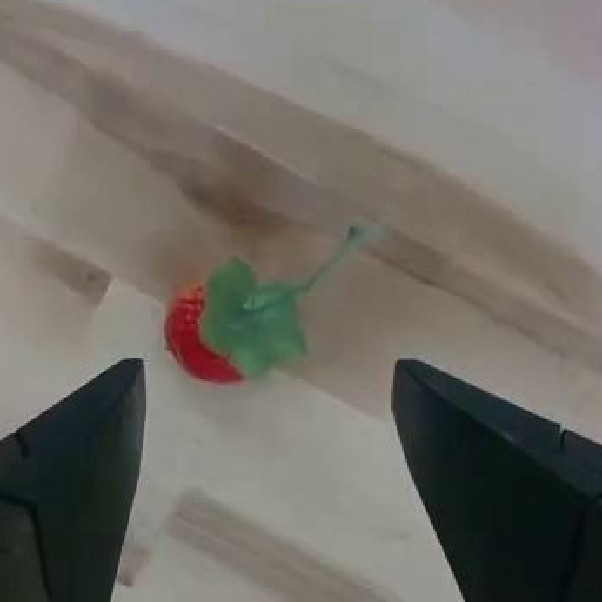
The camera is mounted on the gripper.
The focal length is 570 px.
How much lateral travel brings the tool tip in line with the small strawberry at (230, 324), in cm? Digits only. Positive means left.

1.1

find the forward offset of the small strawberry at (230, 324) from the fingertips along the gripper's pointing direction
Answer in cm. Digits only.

2.8

